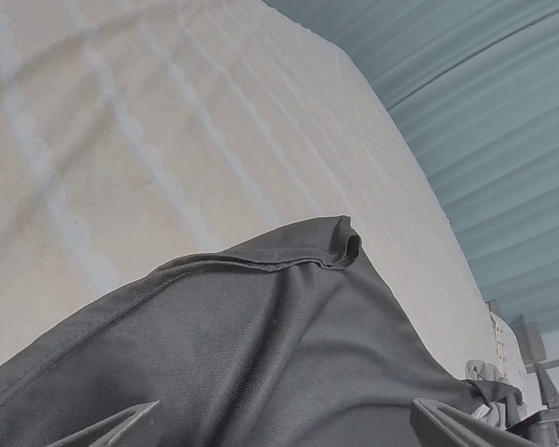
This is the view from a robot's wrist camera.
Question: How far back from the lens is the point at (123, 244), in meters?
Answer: approx. 0.148 m

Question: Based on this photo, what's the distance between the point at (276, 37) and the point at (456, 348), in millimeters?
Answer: approx. 791 mm

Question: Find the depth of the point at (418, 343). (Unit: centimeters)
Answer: approx. 33.0 cm

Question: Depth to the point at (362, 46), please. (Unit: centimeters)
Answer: approx. 134.2 cm

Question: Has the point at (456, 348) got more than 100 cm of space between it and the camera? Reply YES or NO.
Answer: NO

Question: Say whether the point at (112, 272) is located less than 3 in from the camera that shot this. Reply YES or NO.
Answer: NO

